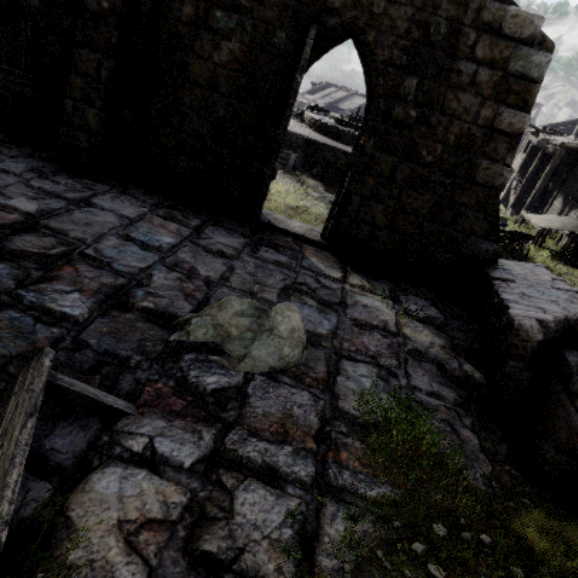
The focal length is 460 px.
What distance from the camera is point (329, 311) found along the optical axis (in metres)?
7.13

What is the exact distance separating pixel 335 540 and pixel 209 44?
812cm

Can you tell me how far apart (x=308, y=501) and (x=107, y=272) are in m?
3.85

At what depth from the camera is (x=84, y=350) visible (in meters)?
4.70

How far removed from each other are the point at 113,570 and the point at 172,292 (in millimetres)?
3540

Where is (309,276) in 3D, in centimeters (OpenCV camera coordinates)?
(35, -23, 801)

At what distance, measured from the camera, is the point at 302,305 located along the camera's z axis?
23.0 feet

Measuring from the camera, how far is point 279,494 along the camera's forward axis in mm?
4006

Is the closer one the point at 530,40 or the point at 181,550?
the point at 181,550

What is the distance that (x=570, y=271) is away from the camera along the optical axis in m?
21.6

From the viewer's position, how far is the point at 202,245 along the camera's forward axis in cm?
771

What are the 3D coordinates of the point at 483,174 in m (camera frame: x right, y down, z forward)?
(3.57, -2.13, 8.34)

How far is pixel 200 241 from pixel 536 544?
19.8 feet

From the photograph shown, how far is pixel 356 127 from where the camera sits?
87.7 feet

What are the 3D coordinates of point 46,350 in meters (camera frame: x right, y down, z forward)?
(-2.07, 0.52, 3.88)

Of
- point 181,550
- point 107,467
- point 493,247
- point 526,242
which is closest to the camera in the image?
point 181,550

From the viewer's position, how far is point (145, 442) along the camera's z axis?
158 inches

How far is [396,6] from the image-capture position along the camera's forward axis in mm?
7458

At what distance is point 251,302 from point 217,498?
2.67 meters

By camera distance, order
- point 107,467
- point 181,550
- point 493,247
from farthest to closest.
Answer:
point 493,247, point 107,467, point 181,550

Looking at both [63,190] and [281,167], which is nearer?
[63,190]

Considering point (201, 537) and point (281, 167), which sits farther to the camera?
point (281, 167)

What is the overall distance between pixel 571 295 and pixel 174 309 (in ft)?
19.4
